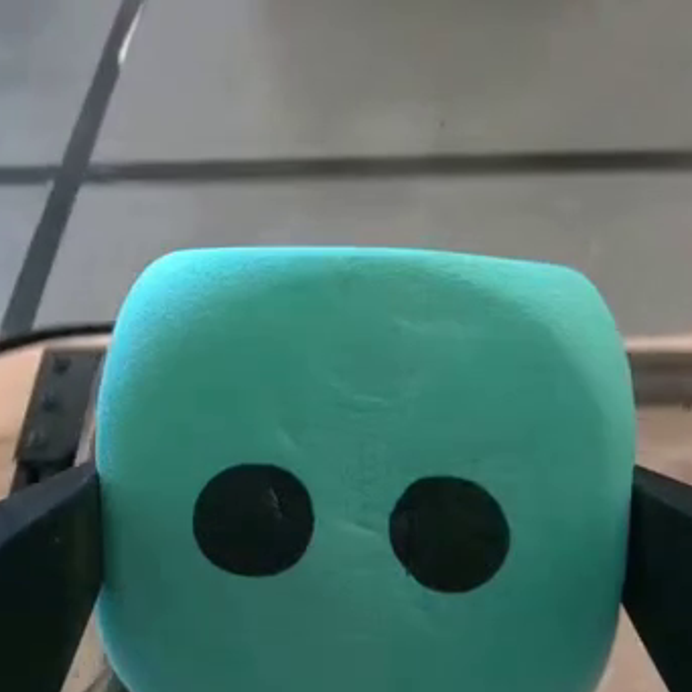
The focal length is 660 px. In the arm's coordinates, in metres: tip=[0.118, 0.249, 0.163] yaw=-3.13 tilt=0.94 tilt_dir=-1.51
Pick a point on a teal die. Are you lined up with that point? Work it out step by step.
Teal die: pixel (364, 473)
Where the gripper would land if it went straight down: (356, 481)
Gap right in the image: about 0.001 m
Gap up in the image: about -0.007 m
Image right, in the arm's axes = (cos(yaw), sin(yaw)) = (cos(-3.13), sin(-3.13)) = (-1.000, -0.012)
Image up, in the arm's axes = (-sin(yaw), cos(yaw)) = (0.012, -1.000)
Move = gap right * image right + gap up * image up = 0.001 * (-1.000, -0.012) + (-0.007) * (0.012, -1.000) = (-0.001, 0.007) m
Goal = tip + move = (0.118, 0.249) + (-0.001, 0.007) = (0.117, 0.256) m
Distance to move = sqrt((-0.001)^2 + 0.007^2) = 0.007 m
Lined up (within 0.02 m)? 0.007 < 0.02, so yes
